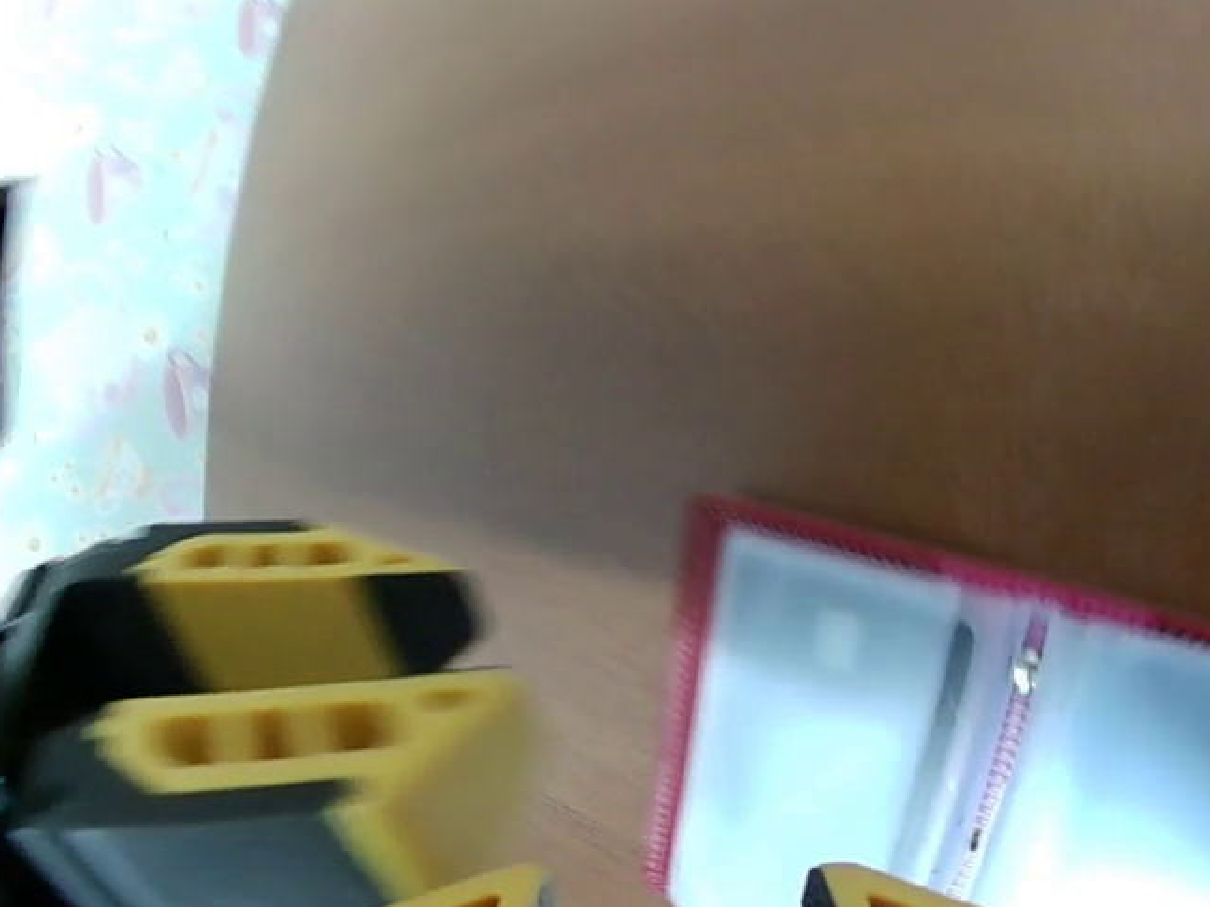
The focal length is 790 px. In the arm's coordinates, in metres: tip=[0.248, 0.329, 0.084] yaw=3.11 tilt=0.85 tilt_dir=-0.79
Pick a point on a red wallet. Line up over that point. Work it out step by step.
Red wallet: pixel (1166, 790)
Going straight down, the gripper lands at: (952, 743)
Offset right in the picture ≈ 0.045 m
Offset up in the picture ≈ -0.007 m
Picture right, in the arm's axes = (cos(yaw), sin(yaw)) = (cos(3.11), sin(3.11)) = (-1.000, 0.032)
Picture up, in the arm's axes = (-sin(yaw), cos(yaw)) = (-0.032, -1.000)
Move = offset right × picture right + offset up × picture up = 0.045 × (-1.000, 0.032) + (-0.007) × (-0.032, -1.000) = (-0.045, 0.008) m
Target = tip + move = (0.248, 0.329) + (-0.045, 0.008) = (0.203, 0.337) m
Length of the move = √((-0.045)² + 0.008²) = 0.046 m
Lined up already (within 0.02 m)? 0.046 ≥ 0.02, so no
